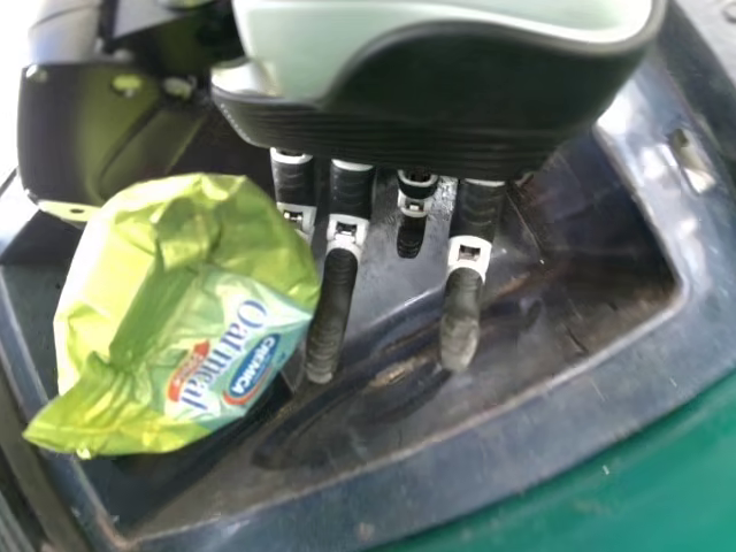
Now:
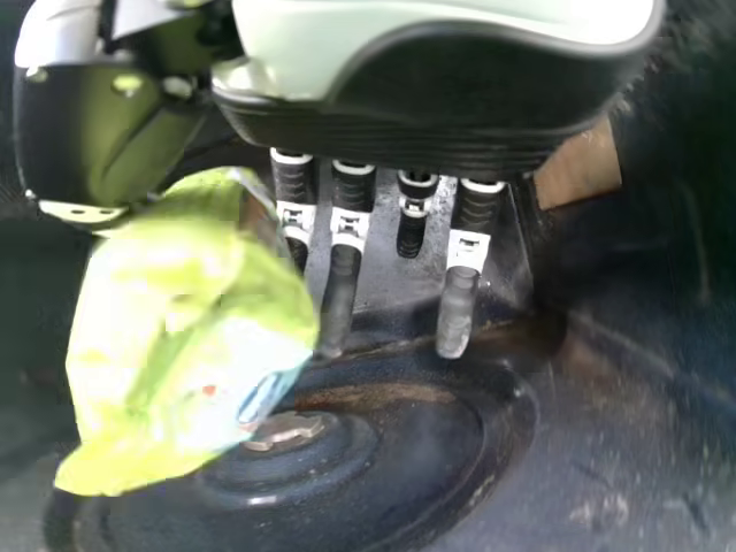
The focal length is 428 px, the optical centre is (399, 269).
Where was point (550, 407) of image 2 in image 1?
[549, 301]
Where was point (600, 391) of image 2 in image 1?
[576, 282]
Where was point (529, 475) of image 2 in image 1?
[537, 329]
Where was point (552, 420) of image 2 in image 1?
[549, 305]
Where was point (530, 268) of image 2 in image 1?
[530, 230]
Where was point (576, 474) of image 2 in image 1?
[559, 318]
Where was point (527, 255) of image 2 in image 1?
[524, 222]
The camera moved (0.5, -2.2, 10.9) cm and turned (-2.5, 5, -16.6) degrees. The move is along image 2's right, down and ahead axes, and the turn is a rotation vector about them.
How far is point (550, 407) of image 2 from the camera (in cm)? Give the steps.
Match in image 1: (549, 301)
Lens distortion: too large to triangulate
Estimated depth ≈ 15.4 cm
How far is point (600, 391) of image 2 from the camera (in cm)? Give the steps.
Match in image 1: (576, 282)
Lens distortion: too large to triangulate
Estimated depth ≈ 14.9 cm
